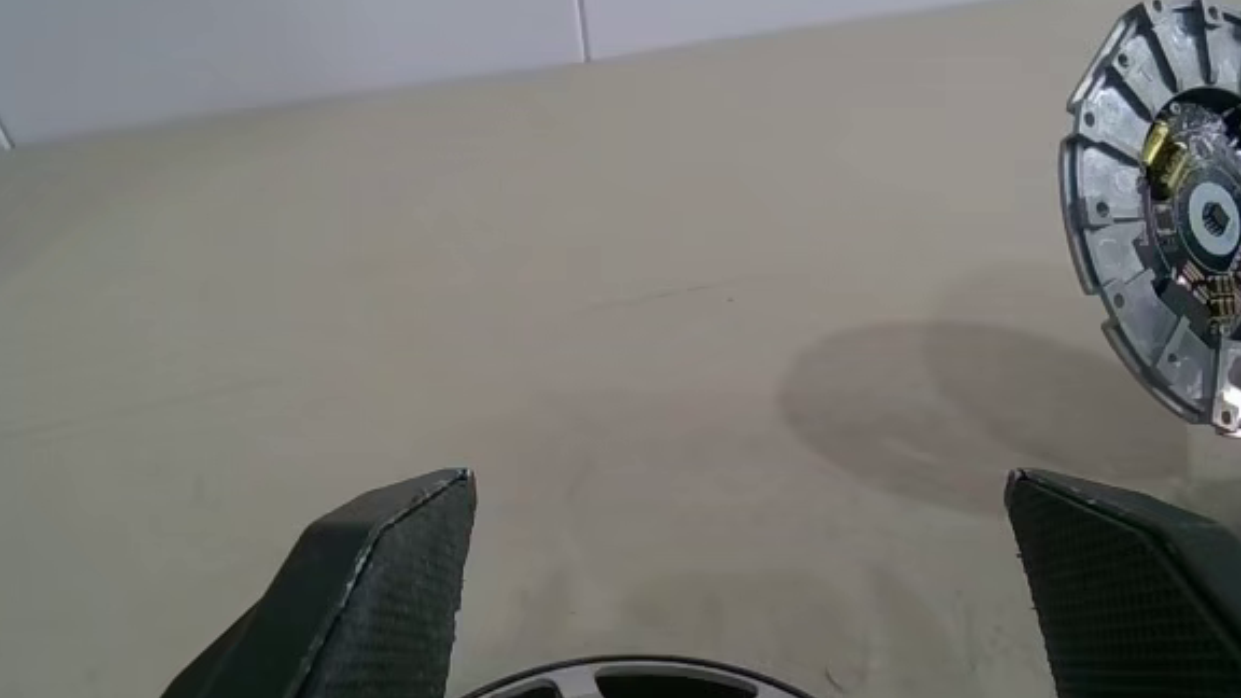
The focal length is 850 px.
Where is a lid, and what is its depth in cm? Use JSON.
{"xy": [1203, 160], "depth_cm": 17.9}
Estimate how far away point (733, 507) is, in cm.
20.1
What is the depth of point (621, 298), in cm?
29.4
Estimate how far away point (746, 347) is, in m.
0.262
